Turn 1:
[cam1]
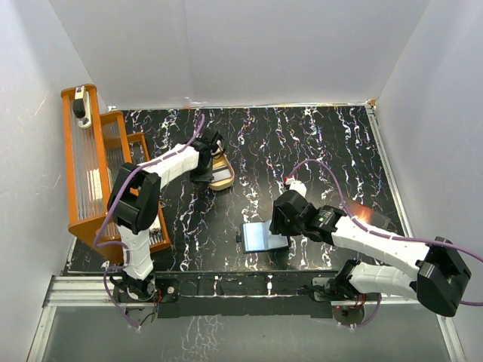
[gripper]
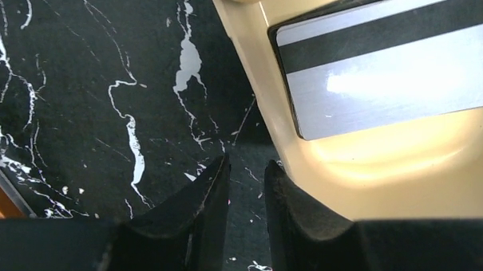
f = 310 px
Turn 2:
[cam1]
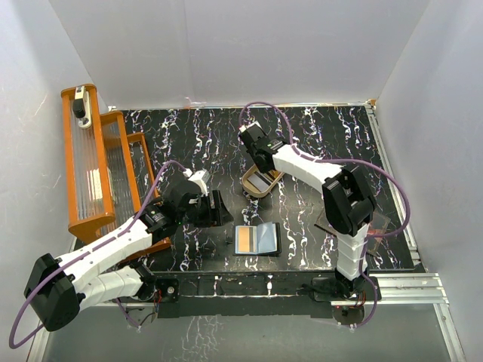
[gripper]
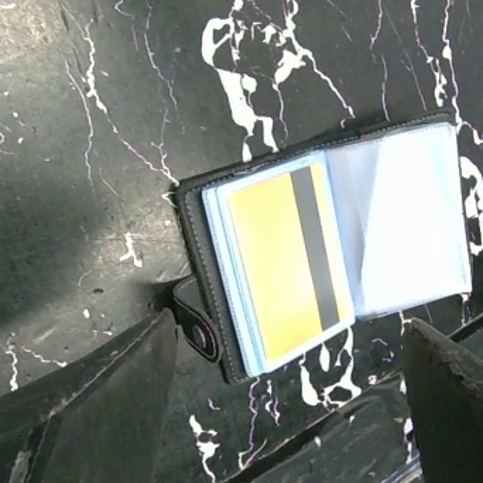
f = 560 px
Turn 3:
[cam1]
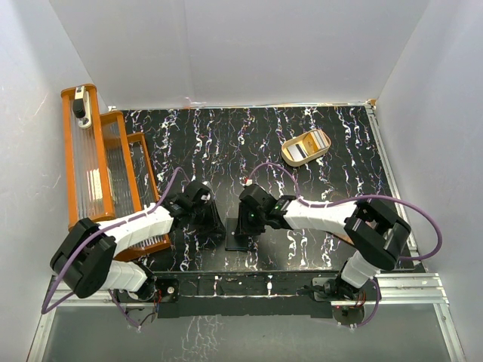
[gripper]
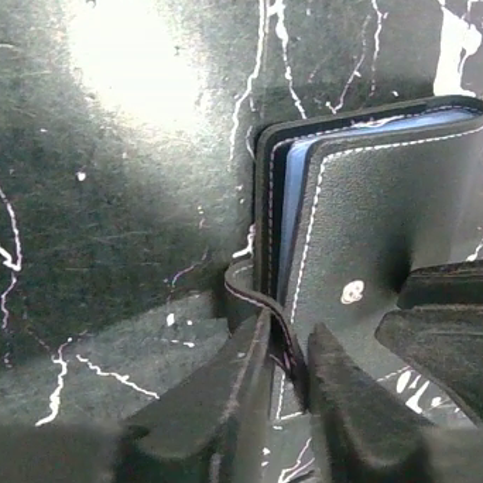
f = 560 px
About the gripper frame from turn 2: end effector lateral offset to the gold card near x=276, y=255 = 0.7 cm to the left
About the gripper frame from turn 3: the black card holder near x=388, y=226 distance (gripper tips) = 4.6 cm
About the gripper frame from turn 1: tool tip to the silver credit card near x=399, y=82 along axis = 1.8 cm
